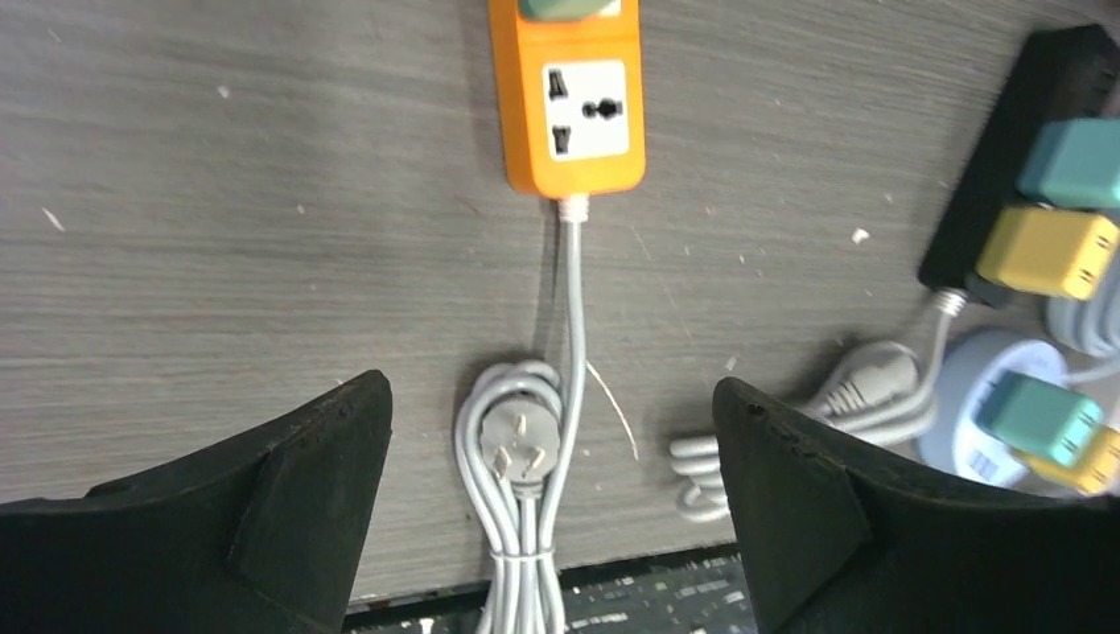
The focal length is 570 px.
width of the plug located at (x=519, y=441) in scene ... 35 millimeters
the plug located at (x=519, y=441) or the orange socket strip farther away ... the plug
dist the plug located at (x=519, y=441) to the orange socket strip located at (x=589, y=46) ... 157 millimeters
